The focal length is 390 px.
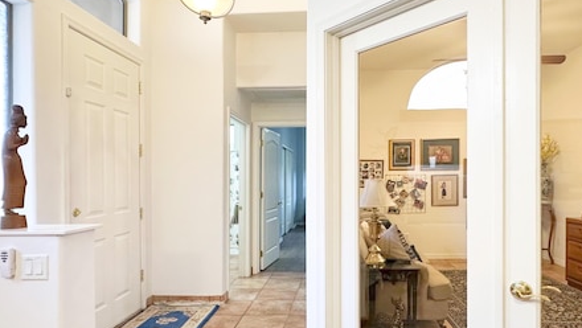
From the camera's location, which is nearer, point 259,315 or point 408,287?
point 408,287

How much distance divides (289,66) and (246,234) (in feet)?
7.59

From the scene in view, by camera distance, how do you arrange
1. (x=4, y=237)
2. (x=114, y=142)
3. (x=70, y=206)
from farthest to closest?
(x=114, y=142) > (x=70, y=206) > (x=4, y=237)

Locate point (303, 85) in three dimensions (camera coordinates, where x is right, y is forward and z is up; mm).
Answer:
(145, 4669, 934)

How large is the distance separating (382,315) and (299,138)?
9.76 m

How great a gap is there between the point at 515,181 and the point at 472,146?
8.4 inches

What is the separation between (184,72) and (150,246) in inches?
75.4

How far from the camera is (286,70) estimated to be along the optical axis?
4734mm

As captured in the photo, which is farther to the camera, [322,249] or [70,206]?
[70,206]

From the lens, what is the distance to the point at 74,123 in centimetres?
297

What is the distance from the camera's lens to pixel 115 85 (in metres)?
3.51

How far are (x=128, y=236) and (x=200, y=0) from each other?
7.30 ft

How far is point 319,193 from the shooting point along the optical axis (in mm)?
2024

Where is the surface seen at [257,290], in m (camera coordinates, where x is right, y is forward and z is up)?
(-0.41, 4.65, -1.54)

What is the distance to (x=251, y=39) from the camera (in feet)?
15.8

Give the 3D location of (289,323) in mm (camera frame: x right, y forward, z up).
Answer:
(-21, 3547, -1487)

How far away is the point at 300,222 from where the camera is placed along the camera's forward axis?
1172 centimetres

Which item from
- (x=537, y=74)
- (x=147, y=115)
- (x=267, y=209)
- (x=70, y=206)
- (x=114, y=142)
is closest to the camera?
(x=537, y=74)

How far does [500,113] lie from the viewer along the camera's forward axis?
1.41 metres

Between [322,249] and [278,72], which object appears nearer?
[322,249]

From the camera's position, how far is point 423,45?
175 centimetres

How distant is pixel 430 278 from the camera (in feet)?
5.77

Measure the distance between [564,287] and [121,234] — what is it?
11.0ft
